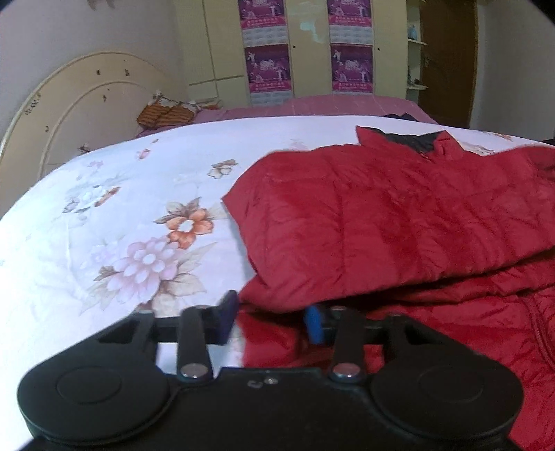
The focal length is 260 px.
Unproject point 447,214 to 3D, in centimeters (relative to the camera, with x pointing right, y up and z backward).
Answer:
(14.4, 1.7, -17.5)

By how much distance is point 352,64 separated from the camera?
176.6 cm

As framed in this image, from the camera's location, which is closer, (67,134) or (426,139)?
(426,139)

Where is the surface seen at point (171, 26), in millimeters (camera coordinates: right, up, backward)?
(-812, 1713, -1483)

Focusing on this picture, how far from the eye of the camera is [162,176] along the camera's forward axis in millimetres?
339

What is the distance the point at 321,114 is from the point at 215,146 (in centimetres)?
111.0

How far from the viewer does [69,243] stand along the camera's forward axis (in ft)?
0.800

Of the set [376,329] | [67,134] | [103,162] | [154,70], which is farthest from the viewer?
[154,70]

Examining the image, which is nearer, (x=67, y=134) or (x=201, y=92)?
(x=67, y=134)

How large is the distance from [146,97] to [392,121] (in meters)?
1.538

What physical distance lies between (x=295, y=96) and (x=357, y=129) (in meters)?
1.976

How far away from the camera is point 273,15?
1.528 metres

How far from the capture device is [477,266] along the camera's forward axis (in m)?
0.129

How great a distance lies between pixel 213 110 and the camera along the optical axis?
5.529 feet

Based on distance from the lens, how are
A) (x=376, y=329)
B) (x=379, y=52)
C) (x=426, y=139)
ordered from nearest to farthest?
1. (x=376, y=329)
2. (x=426, y=139)
3. (x=379, y=52)

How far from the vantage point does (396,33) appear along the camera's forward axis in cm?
149.7

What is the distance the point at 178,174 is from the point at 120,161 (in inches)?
6.78

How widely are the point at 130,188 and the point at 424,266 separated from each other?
358 millimetres

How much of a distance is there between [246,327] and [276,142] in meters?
0.320

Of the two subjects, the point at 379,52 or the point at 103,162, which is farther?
the point at 379,52

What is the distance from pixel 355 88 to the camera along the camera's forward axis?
190.3 centimetres

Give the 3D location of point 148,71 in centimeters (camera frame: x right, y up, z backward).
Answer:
(-81.5, 109.4, -133.3)

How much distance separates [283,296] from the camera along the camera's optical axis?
0.419 ft
